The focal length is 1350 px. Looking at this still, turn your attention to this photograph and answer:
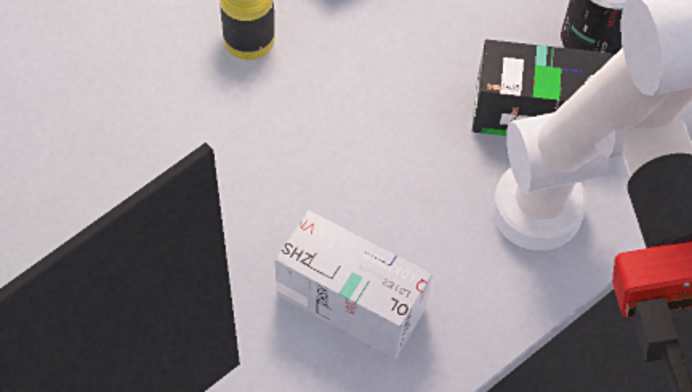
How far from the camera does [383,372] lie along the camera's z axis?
1.301 metres

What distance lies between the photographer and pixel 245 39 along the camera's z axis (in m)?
1.436

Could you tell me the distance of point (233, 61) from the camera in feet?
4.821

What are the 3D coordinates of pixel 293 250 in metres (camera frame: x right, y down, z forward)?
(-0.049, 0.051, 1.271)

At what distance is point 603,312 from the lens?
2.166m

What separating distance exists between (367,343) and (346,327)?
0.026m

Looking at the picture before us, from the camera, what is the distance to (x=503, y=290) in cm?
134.6

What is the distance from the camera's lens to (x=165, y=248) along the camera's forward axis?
35.09 inches

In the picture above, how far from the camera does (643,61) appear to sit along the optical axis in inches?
36.28

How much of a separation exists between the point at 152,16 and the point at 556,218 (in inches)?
19.65

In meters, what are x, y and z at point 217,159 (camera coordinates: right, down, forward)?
(-0.135, -0.039, 1.410)

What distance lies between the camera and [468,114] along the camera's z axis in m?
1.443
